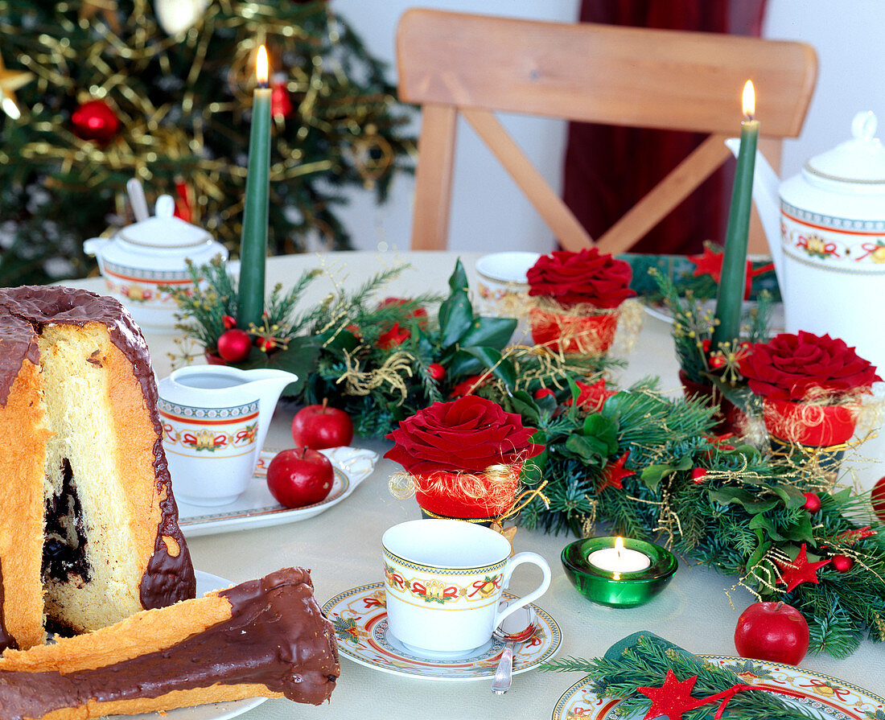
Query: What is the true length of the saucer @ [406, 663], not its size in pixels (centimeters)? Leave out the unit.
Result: 14.2
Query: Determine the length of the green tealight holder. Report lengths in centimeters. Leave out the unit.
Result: 7.1
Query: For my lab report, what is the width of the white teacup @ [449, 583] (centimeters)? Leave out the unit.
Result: 8.1
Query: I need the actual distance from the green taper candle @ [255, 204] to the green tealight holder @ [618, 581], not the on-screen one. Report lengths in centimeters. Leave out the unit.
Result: 45.9
